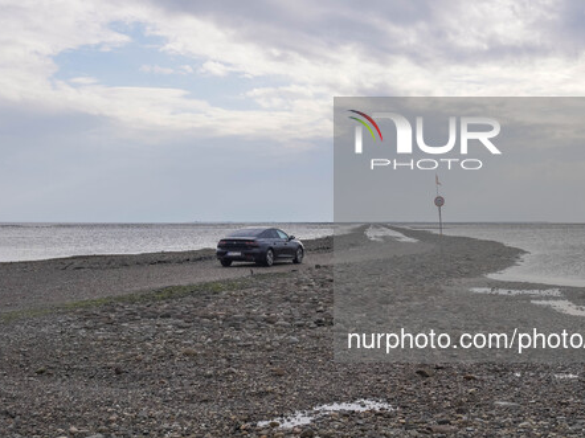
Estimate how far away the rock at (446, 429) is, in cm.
658.6
